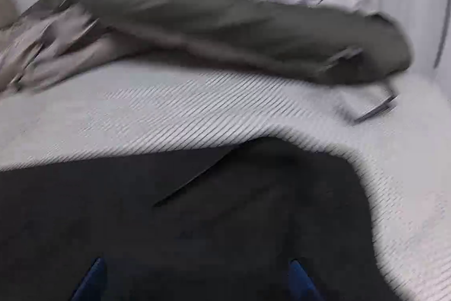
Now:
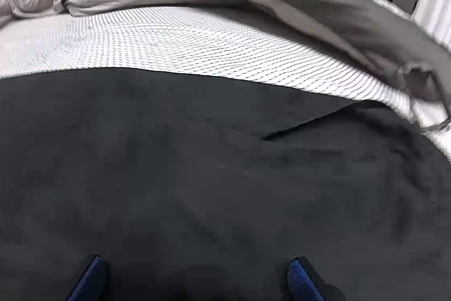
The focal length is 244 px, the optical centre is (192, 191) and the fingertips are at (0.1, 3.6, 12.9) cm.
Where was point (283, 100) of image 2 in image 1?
[181, 159]
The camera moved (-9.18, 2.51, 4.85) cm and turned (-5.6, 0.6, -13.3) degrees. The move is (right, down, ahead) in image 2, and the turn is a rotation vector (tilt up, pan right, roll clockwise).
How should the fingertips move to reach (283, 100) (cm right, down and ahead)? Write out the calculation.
In image 1: (181, 159)
Lens distortion: too large to triangulate
Estimated depth ~ 20.2 cm
Right of the camera ~ 8.4 cm
Down from the camera ~ -8.4 cm
Offset = (right, down, depth) - fingertips = (8.4, -8.4, 20.2) - (0.1, 3.6, 12.9) = (8.3, -12.0, 7.3) cm
Would the fingertips close on that exact spot? no
